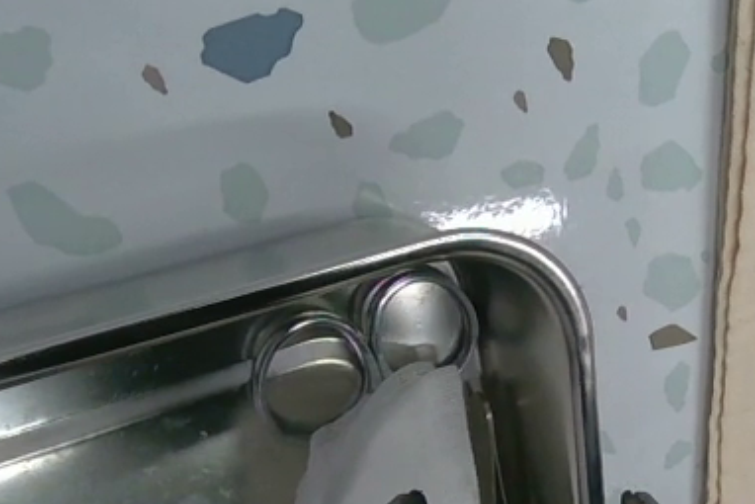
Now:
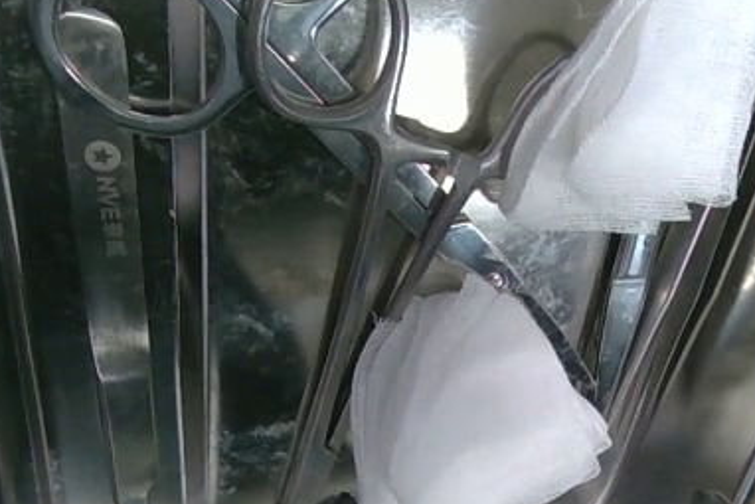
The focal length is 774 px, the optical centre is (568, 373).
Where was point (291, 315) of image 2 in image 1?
out of view
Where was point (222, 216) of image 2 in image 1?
out of view
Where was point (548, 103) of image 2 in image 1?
out of view
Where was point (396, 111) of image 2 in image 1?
out of view
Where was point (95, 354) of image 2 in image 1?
out of view
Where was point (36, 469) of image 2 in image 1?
out of view
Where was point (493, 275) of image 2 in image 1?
out of view
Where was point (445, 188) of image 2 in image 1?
out of view
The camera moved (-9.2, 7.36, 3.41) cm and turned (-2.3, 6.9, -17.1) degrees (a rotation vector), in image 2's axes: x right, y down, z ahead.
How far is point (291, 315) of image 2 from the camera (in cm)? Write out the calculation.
In image 1: out of view, so can't triangulate
Estimated depth ≈ 15.2 cm
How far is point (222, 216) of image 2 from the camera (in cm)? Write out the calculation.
In image 1: out of view, so can't triangulate
Estimated depth ≈ 13.4 cm
